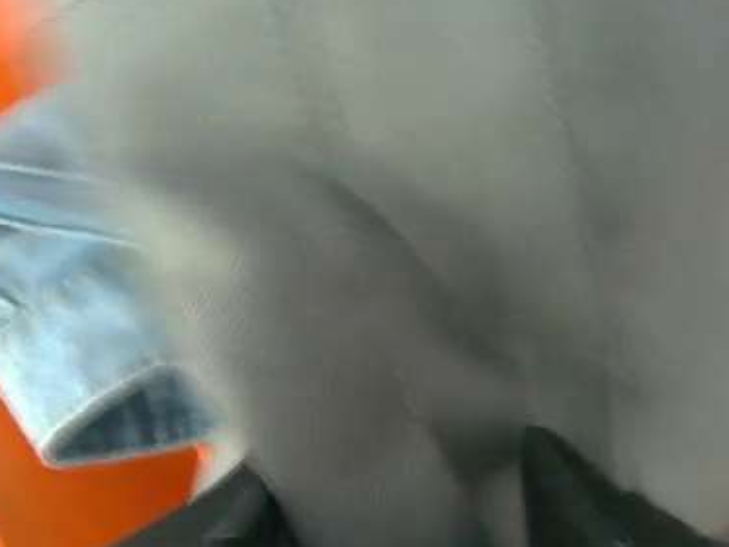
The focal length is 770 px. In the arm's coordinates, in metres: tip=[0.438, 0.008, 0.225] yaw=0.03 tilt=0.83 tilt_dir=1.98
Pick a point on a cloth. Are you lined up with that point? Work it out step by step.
Cloth: at (45, 276)
Spot straight below the gripper: (414, 442)
Gap right in the image: about -0.155 m
Gap up in the image: about 0.031 m
Image right, in the arm's axes = (cos(yaw), sin(yaw)) = (cos(0.03), sin(0.03)) = (1.000, 0.030)
Image up, in the arm's axes = (-sin(yaw), cos(yaw)) = (-0.030, 1.000)
Move = gap right * image right + gap up * image up = -0.155 * (1.000, 0.030) + 0.031 * (-0.030, 1.000) = (-0.156, 0.026) m
New position = tip + move = (0.438, 0.008) + (-0.156, 0.026) = (0.282, 0.034) m
Length of the move = sqrt((-0.156)^2 + 0.026^2) = 0.158 m
Lined up (within 0.02 m)? 0.158 >= 0.02, so no
